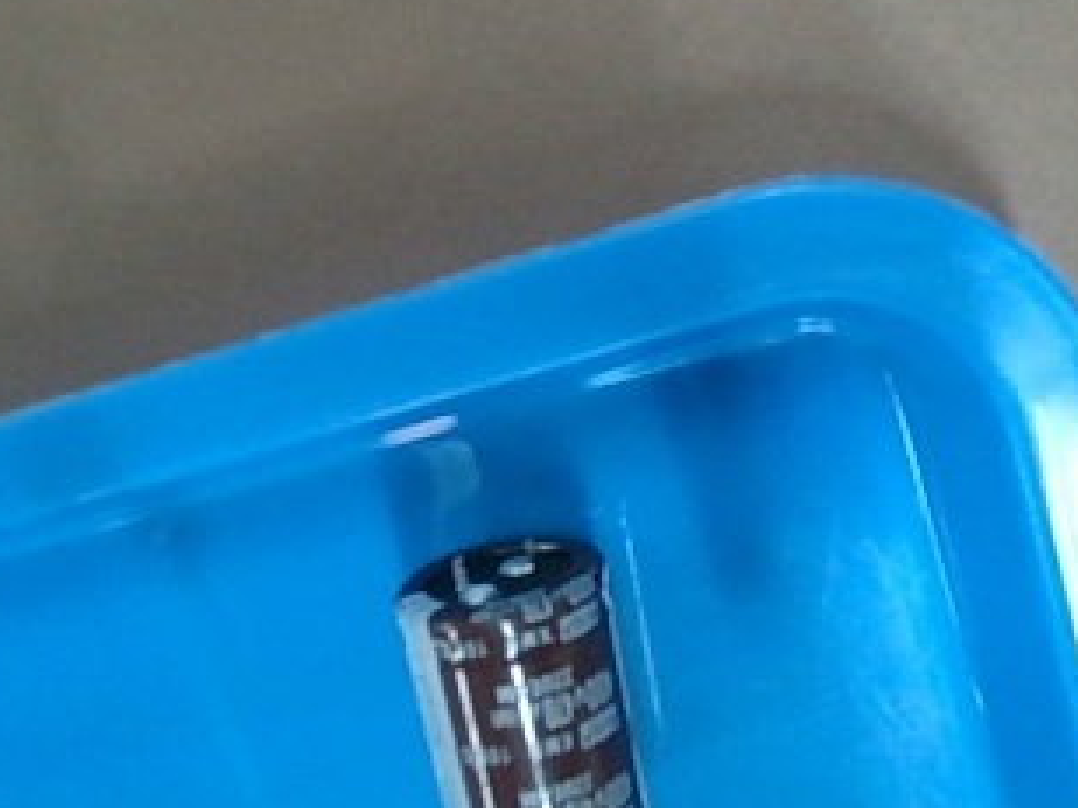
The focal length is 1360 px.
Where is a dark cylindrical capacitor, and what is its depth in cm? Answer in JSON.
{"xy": [512, 645], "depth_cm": 18.2}
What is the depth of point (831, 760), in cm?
21.3
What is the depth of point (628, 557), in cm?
20.6
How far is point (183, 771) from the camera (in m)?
0.226
